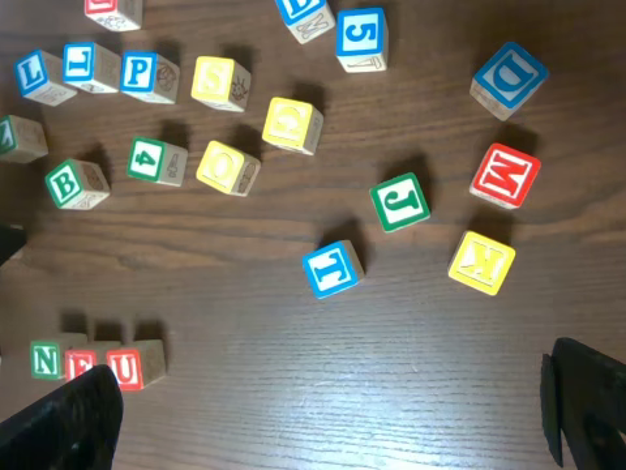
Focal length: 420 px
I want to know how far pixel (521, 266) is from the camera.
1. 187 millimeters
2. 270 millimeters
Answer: 2. 270 millimeters
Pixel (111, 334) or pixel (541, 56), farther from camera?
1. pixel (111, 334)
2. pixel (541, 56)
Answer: 1. pixel (111, 334)
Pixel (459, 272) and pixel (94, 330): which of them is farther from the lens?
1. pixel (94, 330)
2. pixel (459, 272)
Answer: 1. pixel (94, 330)
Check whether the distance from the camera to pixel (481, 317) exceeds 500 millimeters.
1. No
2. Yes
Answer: 1. No
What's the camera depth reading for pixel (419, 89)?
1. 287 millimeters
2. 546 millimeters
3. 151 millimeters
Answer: 1. 287 millimeters
